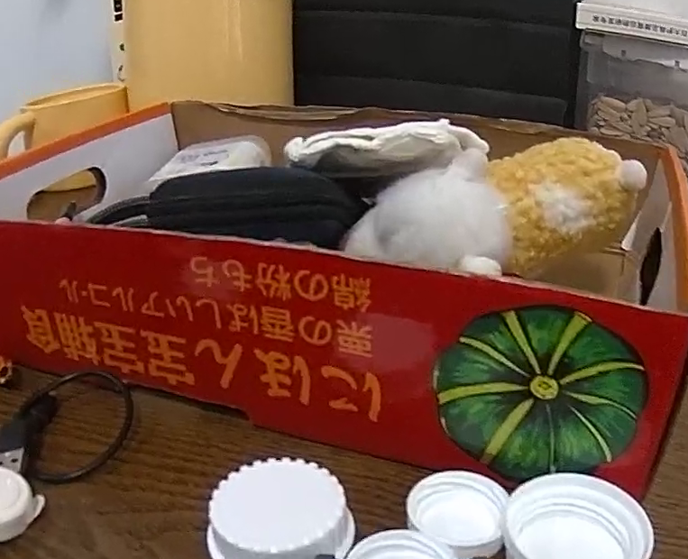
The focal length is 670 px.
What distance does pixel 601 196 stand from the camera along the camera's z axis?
10.45 inches

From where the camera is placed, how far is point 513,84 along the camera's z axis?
0.540 metres

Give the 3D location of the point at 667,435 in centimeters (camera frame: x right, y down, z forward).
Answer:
(9.0, 4.1, 16.8)

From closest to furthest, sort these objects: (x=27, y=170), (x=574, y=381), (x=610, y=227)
(x=574, y=381) → (x=610, y=227) → (x=27, y=170)

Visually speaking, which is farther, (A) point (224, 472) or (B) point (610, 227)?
(B) point (610, 227)

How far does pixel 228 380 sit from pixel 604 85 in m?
0.424

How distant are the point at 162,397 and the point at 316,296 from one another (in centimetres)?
8.9

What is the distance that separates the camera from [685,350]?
0.511ft

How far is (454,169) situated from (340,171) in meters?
0.040

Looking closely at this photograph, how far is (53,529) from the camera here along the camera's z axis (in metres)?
0.183

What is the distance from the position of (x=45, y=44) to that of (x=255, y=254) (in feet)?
2.802

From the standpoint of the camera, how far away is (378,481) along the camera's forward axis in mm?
201

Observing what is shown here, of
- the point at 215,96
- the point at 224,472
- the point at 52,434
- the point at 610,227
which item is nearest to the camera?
the point at 224,472

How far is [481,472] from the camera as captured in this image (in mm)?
195

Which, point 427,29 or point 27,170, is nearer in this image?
point 27,170

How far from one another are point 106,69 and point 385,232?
2.430ft

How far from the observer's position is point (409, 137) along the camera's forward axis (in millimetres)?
230

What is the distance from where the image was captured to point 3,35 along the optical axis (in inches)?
35.00

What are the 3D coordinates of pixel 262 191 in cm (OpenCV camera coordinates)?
(-2.8, -3.0, 22.8)

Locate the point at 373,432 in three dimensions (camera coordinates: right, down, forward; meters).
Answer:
(0.009, 0.048, 0.206)

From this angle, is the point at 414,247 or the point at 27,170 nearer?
the point at 414,247

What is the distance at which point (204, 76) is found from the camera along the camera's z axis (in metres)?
0.497

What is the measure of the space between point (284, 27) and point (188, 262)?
14.78 inches
